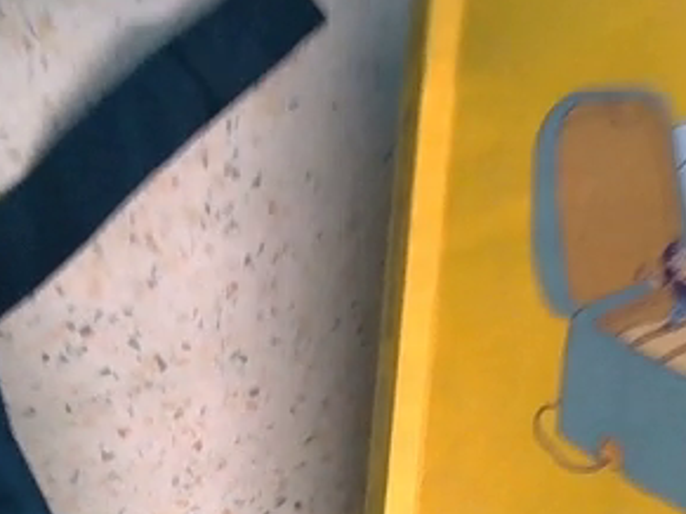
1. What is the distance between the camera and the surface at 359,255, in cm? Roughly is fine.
28 cm from the camera.
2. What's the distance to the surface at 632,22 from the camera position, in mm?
Somewhere near 203 mm.
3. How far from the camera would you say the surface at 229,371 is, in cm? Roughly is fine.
The surface at 229,371 sits about 26 cm away.
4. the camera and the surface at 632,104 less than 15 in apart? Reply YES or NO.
YES
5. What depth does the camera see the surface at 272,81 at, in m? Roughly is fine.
Close to 0.27 m.
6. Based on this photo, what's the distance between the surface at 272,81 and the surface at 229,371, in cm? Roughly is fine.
8 cm
